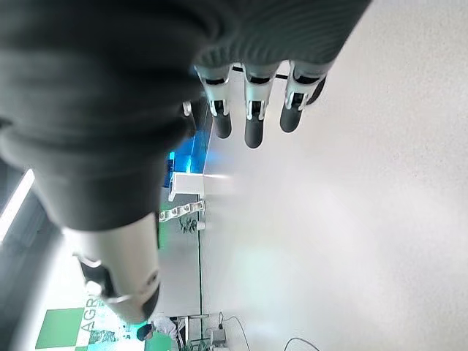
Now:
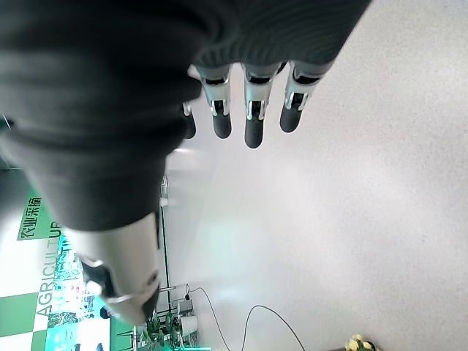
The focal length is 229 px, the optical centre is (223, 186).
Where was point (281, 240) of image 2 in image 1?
[318, 266]
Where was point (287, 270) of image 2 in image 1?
[325, 299]
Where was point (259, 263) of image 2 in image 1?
[296, 291]
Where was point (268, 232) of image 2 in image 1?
[305, 257]
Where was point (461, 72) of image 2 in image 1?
out of view
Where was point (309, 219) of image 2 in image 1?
[348, 244]
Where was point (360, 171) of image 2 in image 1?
[398, 193]
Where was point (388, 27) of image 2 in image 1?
[417, 56]
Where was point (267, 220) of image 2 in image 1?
[303, 245]
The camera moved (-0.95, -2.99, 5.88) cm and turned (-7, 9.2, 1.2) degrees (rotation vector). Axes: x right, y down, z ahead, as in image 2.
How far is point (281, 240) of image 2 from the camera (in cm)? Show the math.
In image 1: (318, 266)
Lens distortion: small
Corrected for the turn = (318, 266) rotated by (7, -9.2, -1.2) degrees = (276, 231)
Parallax in y = 231 - 240 = -9 px, too small to triangulate
Depth: about 104.3 cm
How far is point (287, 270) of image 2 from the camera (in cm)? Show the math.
In image 1: (325, 299)
Lens distortion: small
Corrected for the turn = (325, 299) rotated by (7, -9.2, -1.2) degrees = (282, 259)
Parallax in y = 259 - 270 = -11 px
Pixels from centre = 259 - 186 = 73 px
Depth = (focal length * move down - pixels from centre * move ahead) / parallax = (229 * (-2.99) - 73 * 5.88) / (-11) = (-684.71 - 429.24) / (-11) = -1113.95 / (-11) = 101.3 cm
